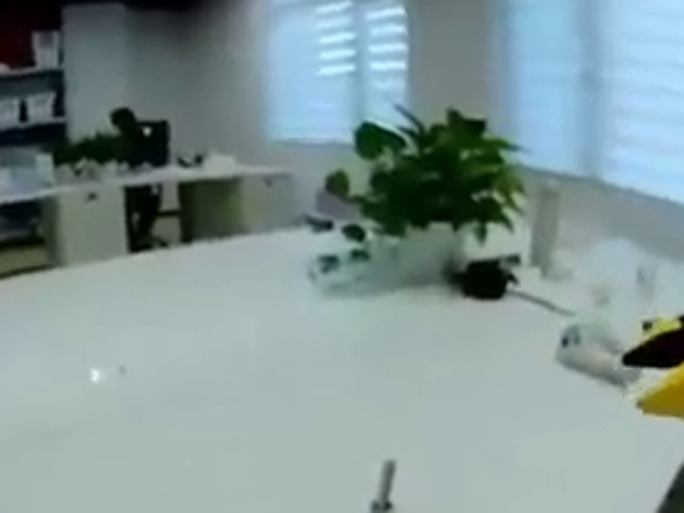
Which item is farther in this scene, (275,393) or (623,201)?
(623,201)

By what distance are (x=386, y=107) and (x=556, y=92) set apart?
1250 millimetres

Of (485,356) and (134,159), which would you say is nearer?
(485,356)

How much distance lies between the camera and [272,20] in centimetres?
421.3

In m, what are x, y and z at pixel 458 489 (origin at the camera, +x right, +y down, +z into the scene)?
(0.122, 0.215, 0.462)

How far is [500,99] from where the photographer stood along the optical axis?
281.1 centimetres

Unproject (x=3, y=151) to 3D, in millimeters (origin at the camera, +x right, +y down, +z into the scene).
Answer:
(-3227, -1181, 4336)

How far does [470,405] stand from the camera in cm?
62.0

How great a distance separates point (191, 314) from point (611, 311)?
871 millimetres

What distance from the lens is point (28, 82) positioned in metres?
4.417

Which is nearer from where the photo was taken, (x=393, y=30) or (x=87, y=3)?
(x=393, y=30)

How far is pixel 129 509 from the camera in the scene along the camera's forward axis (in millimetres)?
388

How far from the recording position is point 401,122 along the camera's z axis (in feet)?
11.100

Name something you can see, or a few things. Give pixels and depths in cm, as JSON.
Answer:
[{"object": "white table", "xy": [20, 462], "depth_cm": 42.4}]

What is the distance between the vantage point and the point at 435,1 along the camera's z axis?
118.45 inches

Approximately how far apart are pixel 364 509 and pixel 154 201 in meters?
3.610

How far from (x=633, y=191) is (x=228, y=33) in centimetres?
390.2

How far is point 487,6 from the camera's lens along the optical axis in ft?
9.034
